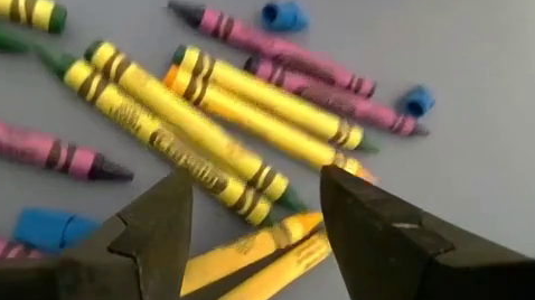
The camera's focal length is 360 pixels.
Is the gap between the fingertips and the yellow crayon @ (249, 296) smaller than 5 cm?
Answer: Yes.
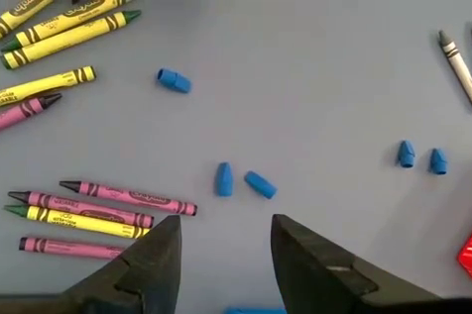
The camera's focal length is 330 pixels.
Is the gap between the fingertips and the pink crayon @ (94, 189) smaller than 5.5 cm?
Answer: No.
